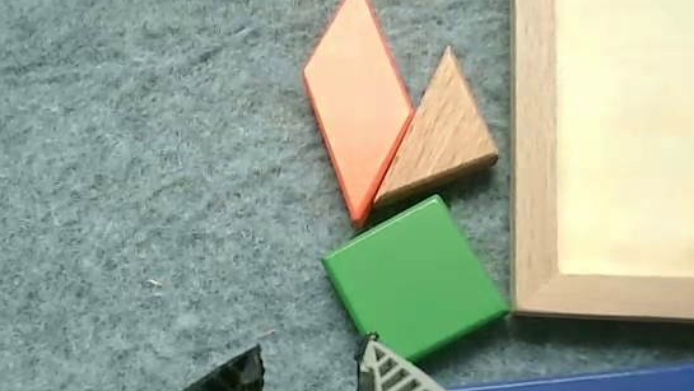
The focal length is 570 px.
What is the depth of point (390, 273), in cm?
14.7
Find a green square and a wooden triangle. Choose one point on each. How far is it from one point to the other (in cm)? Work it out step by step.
Green square: at (415, 279), depth ≈ 14.5 cm
Wooden triangle: at (437, 133), depth ≈ 15.2 cm
Gap in the image plane ≈ 3.9 cm
Depth gap = 15.2 - 14.5 = 0.7 cm
Straight-line distance = sqrt(gap in the image plane^2 + depth gap^2) = sqrt(3.9^2 + 0.7^2) = 4.0 cm
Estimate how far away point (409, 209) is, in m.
0.150
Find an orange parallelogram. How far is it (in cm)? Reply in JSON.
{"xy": [358, 96], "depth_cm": 15.9}
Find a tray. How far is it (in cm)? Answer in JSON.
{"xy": [532, 166], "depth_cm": 15.0}
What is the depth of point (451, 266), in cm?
14.4
